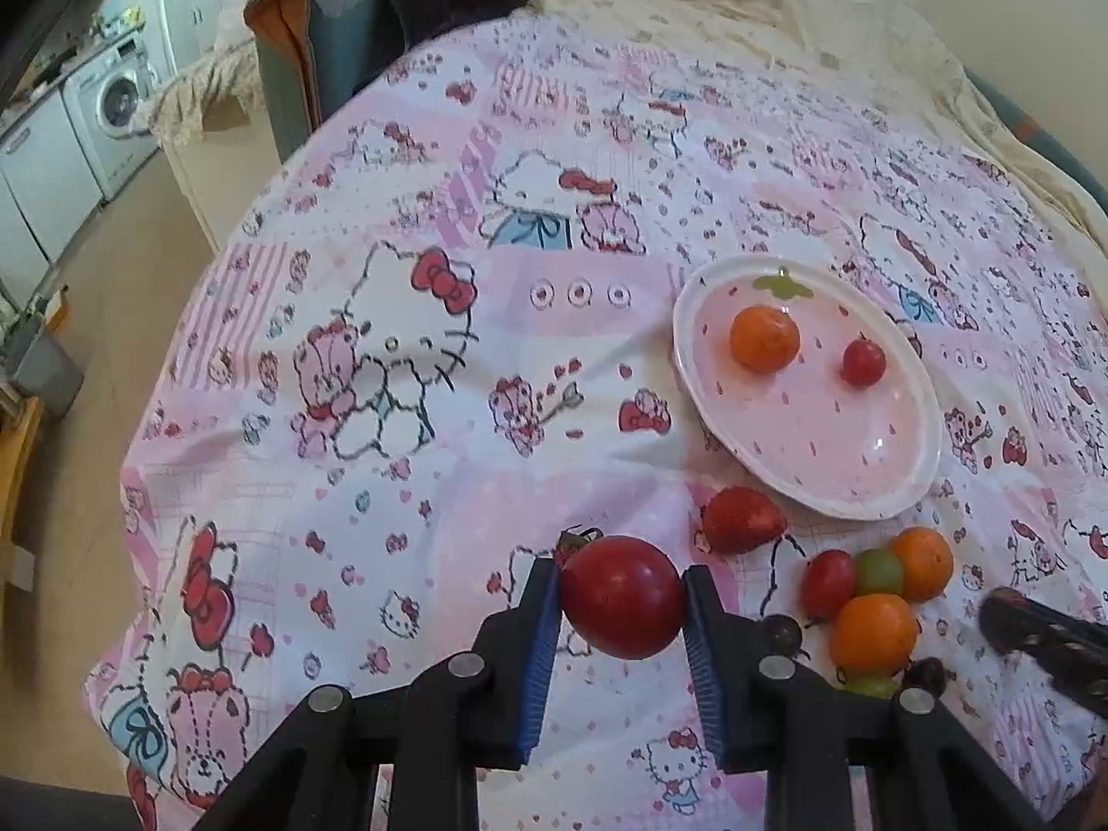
Suppose someone exchanges the positions of the cherry tomato at pixel (828,586) and the red tomato at pixel (622,593); where would the cherry tomato at pixel (828,586) sit relative to the red tomato at pixel (622,593) in the photo, right or left?
left

Sweeping across the image from its left edge, which of the cherry tomato at pixel (828,586) or the red tomato at pixel (622,593) would the gripper draw level with first?
the red tomato

If a function returns true when its first argument is farther from the camera, does `check(the cherry tomato at pixel (828,586), the red tomato at pixel (622,593))` return true?
yes

